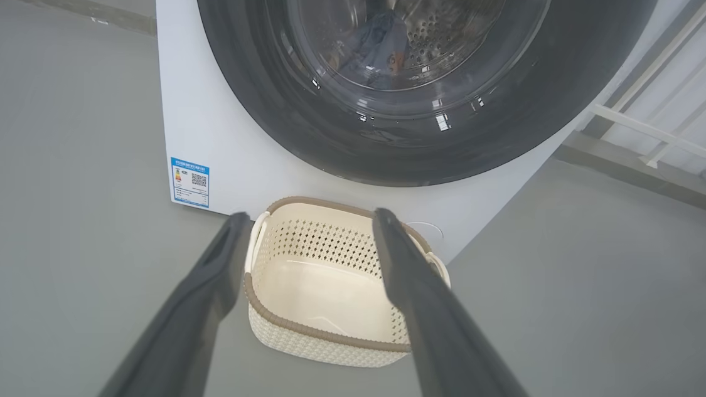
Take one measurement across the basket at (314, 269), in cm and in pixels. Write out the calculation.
Physical size ≈ 24.2 cm
Edge pixels: (297, 196), (337, 364)
Size in the image = √((337 - 297)² + (364 - 196)²) = 173 px
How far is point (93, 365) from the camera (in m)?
0.377
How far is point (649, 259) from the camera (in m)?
0.873
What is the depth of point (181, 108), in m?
0.446
